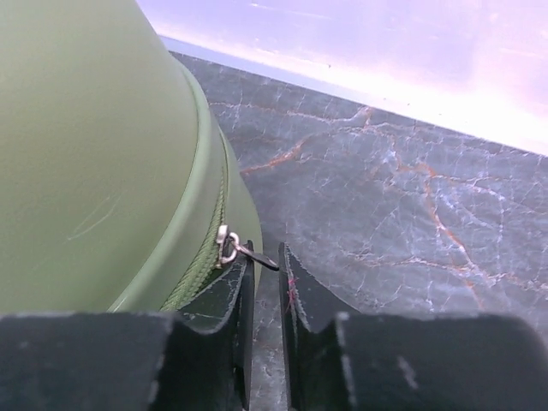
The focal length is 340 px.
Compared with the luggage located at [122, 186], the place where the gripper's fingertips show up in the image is lower.
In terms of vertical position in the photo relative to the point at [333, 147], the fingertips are further down.
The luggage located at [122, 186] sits 7.2 centimetres from the gripper's fingertips.
